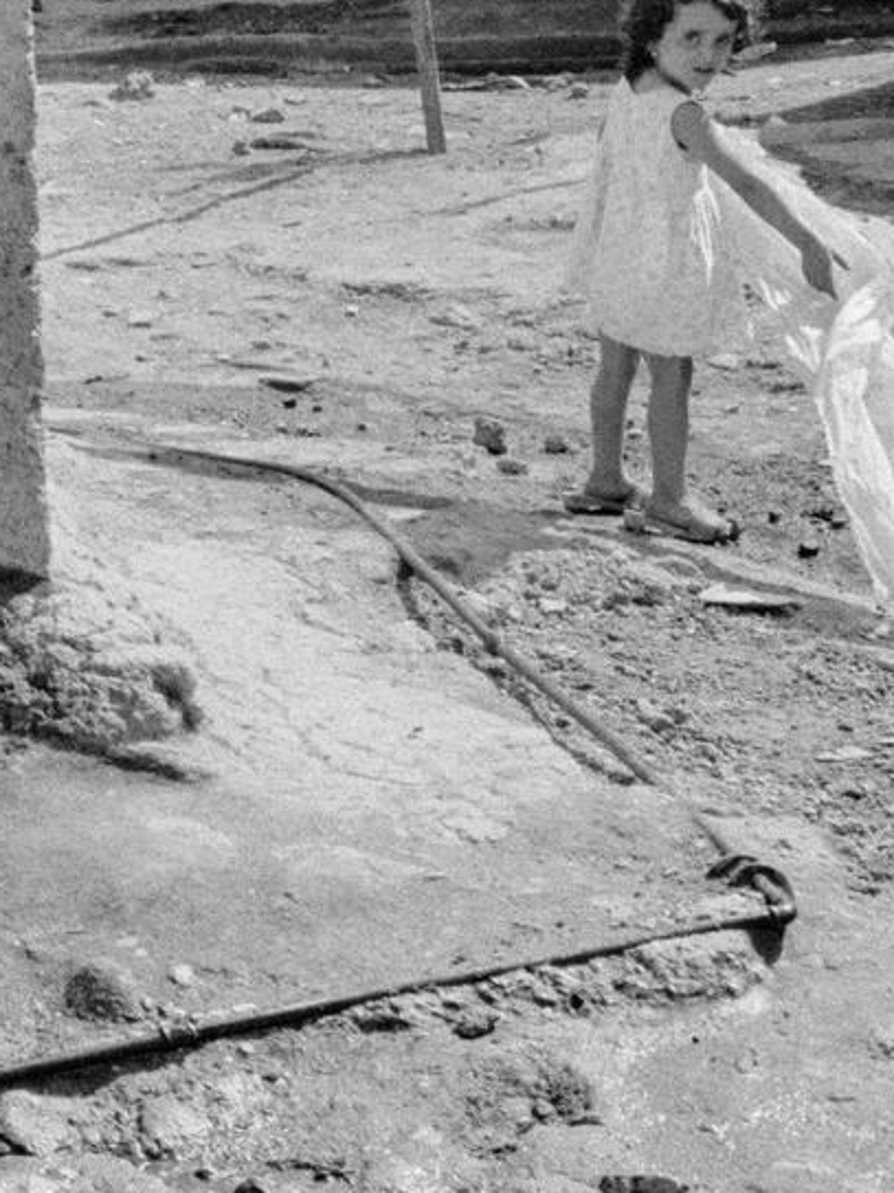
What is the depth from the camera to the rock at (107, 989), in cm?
387.1
